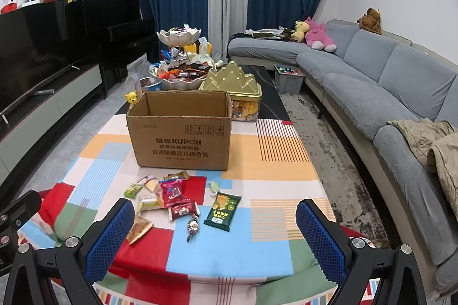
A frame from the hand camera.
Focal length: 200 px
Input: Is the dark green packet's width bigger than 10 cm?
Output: no
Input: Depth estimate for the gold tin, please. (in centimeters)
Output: 62.0
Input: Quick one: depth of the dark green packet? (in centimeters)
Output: 38.6
